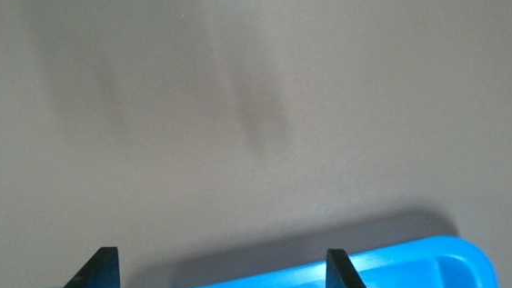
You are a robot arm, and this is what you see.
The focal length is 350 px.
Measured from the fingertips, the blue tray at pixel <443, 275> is 0.19 metres away.
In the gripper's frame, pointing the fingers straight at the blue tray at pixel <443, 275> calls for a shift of 0.16 metres to the right and 0.05 metres down.
